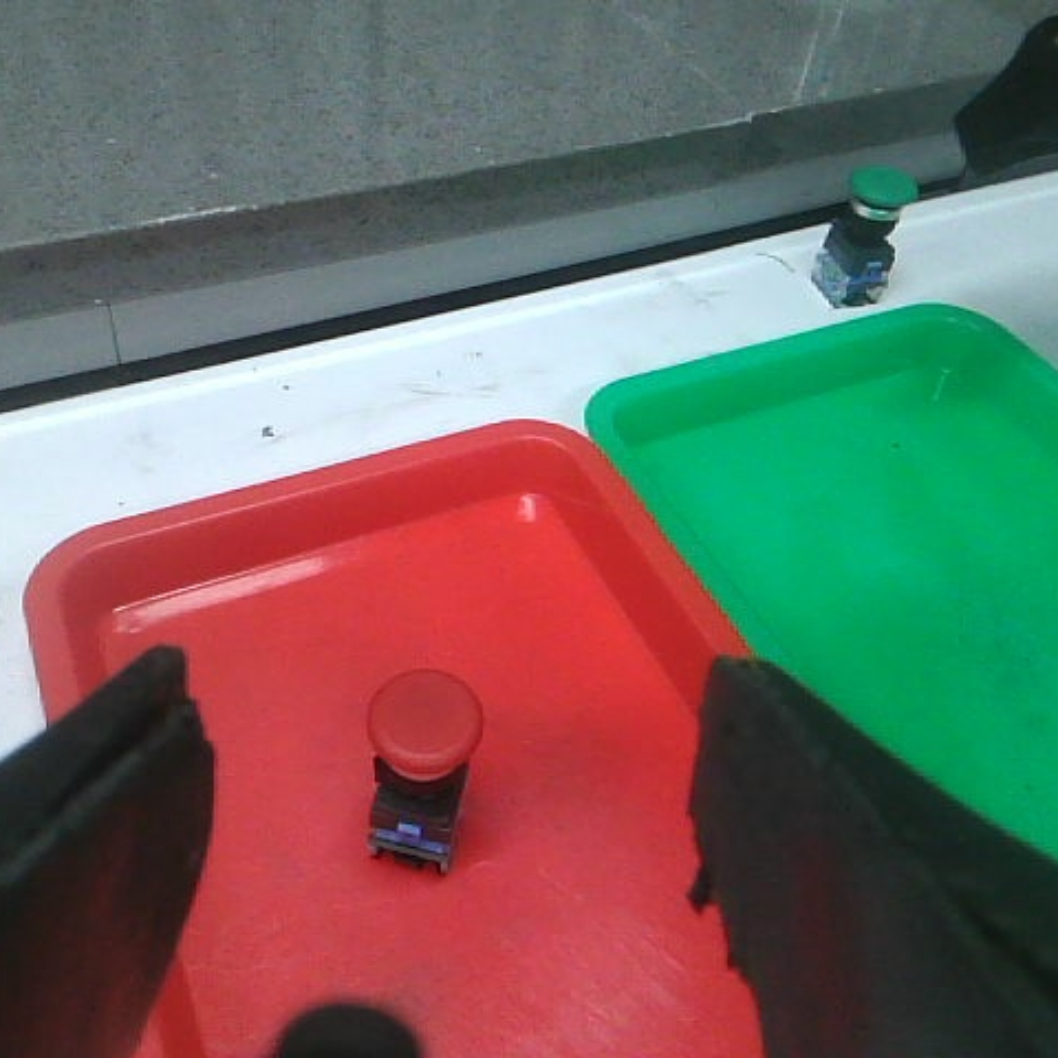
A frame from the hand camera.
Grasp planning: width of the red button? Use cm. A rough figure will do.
4
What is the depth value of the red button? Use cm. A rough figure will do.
35
